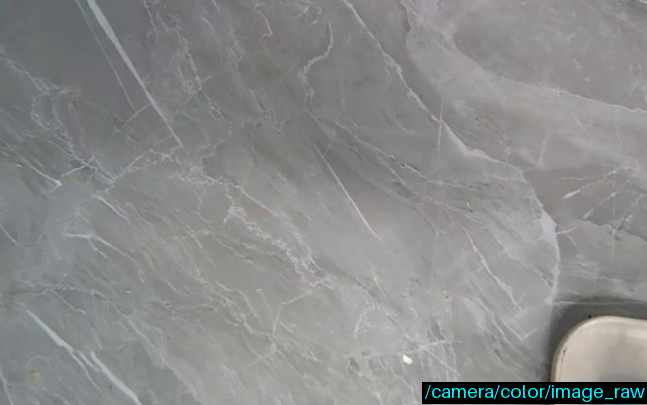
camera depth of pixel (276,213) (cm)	27.6
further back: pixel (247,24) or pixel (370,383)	pixel (247,24)
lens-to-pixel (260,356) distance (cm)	26.3
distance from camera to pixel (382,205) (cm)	27.5
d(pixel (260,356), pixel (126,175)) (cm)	12.6
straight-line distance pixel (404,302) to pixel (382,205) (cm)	5.5
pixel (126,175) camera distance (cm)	28.3
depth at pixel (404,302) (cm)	26.4
